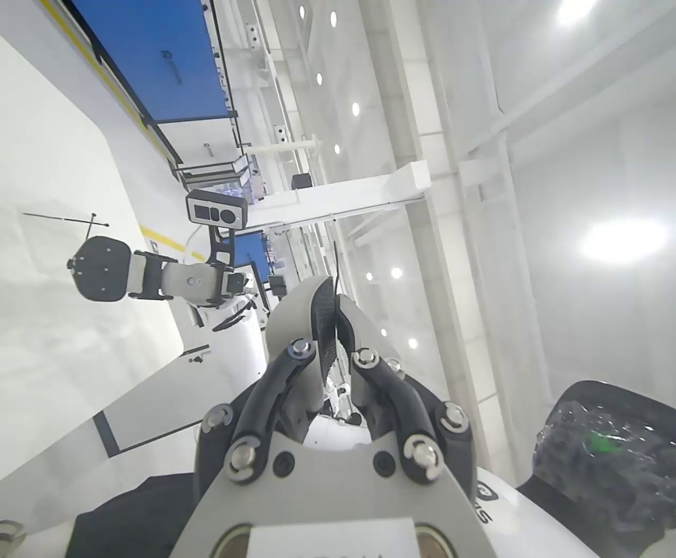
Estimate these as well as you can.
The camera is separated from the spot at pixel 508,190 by 8 ft.
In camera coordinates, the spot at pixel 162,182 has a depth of 8 ft.
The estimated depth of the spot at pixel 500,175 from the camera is 8 ft.
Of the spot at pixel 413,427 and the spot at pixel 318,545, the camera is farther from the spot at pixel 413,427.
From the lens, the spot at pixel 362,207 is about 11 ft away.
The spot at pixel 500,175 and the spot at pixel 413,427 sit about 11 ft from each other.
